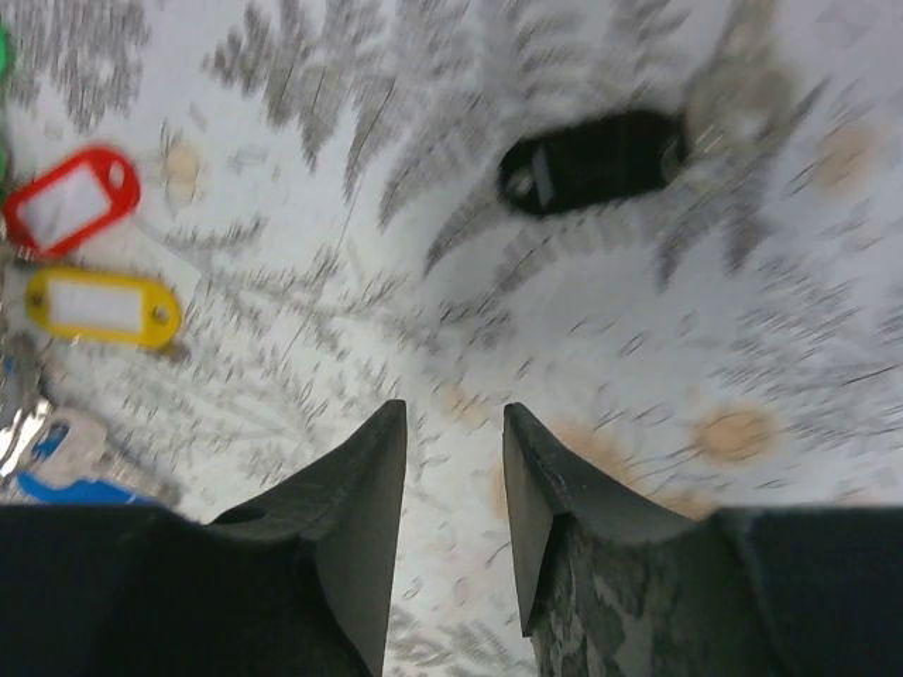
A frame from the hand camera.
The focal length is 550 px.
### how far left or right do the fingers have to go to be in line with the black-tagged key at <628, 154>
Should be 4.5 centimetres to the right.

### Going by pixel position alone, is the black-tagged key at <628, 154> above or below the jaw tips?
In the picture, the black-tagged key at <628, 154> is above the jaw tips.

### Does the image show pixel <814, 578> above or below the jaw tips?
Pixel <814, 578> appears below the jaw tips in the image.

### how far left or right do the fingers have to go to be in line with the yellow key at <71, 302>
Should be 12.6 centimetres to the left.

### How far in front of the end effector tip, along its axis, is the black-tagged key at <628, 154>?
Around 4.7 centimetres forward.

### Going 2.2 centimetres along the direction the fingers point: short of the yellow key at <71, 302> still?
Yes

